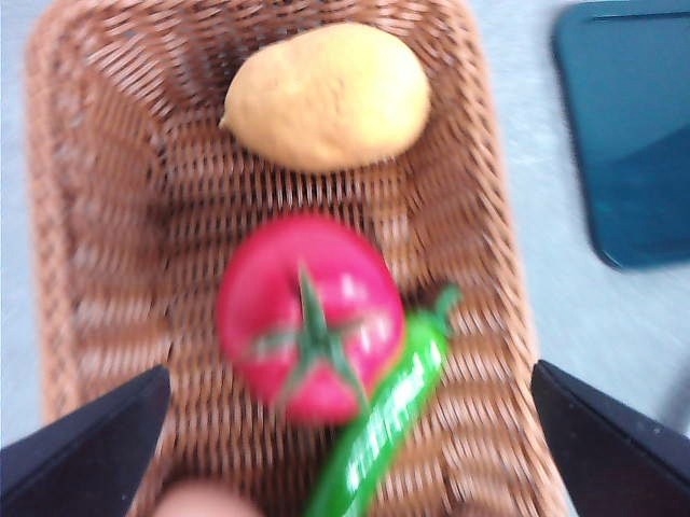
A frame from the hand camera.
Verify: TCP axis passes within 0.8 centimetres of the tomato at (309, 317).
No.
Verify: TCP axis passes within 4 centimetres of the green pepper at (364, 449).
No.
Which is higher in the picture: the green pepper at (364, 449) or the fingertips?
The fingertips.
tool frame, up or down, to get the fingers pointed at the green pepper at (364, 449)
down
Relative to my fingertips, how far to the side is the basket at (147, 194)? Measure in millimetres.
103 left
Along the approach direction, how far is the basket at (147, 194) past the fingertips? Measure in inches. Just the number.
5
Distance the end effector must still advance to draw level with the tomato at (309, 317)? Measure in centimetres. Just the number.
6
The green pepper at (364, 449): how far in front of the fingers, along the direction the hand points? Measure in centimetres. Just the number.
7
